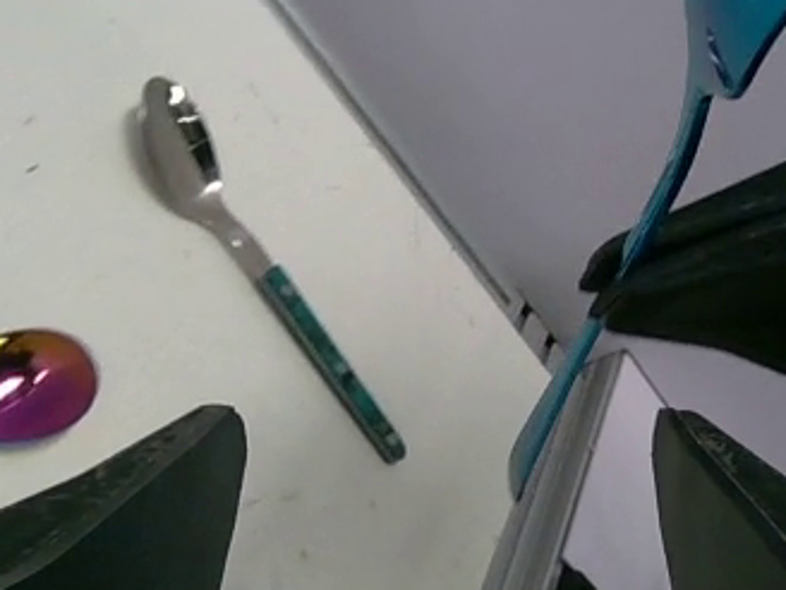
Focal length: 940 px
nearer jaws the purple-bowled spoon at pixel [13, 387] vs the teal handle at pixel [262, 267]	The purple-bowled spoon
